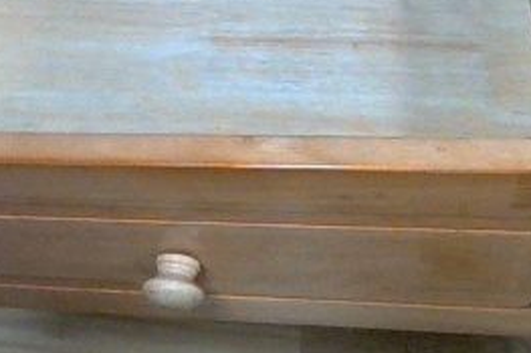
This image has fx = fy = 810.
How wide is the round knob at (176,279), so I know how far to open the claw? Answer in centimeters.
2.1 centimeters
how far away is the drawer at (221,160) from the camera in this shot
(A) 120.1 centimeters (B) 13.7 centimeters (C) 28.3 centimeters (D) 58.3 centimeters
(C) 28.3 centimeters
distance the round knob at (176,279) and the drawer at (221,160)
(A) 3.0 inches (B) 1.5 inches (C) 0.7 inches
(A) 3.0 inches
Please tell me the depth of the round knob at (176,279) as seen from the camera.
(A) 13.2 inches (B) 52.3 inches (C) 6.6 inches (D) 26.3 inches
(A) 13.2 inches
